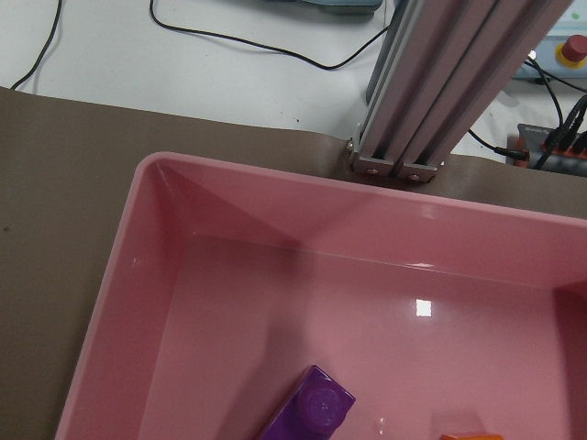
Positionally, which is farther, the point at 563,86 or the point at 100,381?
the point at 563,86

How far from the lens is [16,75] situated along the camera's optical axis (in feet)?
1.613

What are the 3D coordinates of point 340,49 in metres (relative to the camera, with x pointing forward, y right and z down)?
(0.534, 0.059, -0.216)

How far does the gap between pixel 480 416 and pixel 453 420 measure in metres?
0.019

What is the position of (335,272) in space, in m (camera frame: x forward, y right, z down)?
(0.315, 0.030, 0.037)

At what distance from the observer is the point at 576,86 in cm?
51.8

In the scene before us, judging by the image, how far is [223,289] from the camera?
1.002 ft

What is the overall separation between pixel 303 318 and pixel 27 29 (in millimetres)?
498

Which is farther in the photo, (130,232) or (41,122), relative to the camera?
(41,122)

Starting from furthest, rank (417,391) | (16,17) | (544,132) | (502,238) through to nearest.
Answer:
(16,17) > (544,132) > (417,391) > (502,238)

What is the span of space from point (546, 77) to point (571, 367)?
1.187 feet

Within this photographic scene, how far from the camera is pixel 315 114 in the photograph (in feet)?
1.634

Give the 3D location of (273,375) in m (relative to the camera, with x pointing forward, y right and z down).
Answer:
(0.287, -0.014, 0.103)

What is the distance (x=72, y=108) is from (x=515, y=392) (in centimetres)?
40.2

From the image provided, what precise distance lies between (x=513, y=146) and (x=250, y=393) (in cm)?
40.6

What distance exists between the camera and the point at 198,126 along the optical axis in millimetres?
355

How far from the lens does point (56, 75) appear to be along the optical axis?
49.6cm

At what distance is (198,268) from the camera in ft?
1.017

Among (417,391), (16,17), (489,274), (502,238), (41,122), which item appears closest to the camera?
(502,238)

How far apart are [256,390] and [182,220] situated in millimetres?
125

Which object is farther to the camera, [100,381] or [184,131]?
[184,131]

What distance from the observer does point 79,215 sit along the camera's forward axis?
321 mm

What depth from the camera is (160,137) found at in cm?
34.9
